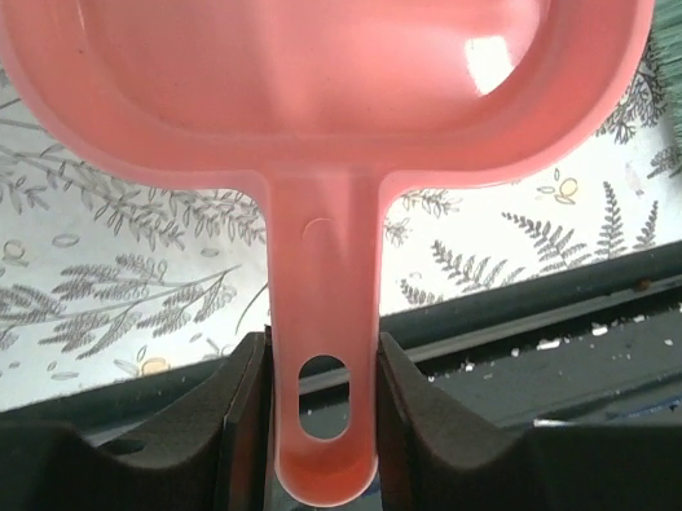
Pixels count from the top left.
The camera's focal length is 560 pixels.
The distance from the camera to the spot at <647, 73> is 202mm.
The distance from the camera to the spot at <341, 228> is 127mm.
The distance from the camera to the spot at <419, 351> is 242mm.
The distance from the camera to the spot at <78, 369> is 205mm.
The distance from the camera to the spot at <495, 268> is 227mm.
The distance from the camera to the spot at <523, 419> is 273mm.
